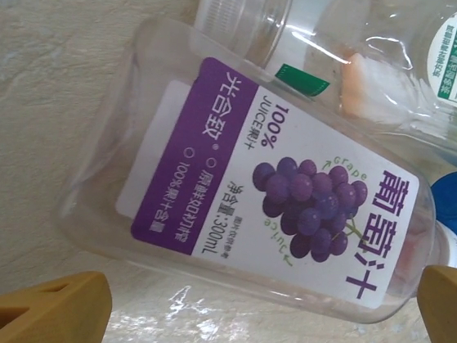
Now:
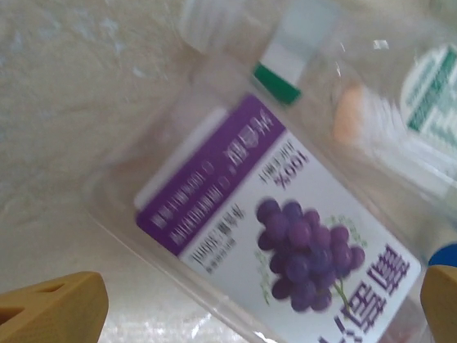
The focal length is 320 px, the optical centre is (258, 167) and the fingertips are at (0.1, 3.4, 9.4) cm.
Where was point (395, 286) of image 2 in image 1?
[400, 206]
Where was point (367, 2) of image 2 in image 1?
out of view
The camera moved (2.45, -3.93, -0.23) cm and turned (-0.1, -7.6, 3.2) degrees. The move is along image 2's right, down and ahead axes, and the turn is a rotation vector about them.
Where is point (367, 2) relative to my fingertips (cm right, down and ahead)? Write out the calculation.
In image 1: out of view, so can't triangulate
Depth ≈ 16.1 cm
Right of the camera ≈ 5.6 cm
Down from the camera ≈ -8.4 cm
From the fingertips = (right, down, depth) − fingertips = (5.6, -8.4, 16.1) − (0.1, 3.4, 9.4) = (5.5, -11.8, 6.7) cm
If I closed now, would that point be between the fingertips? no
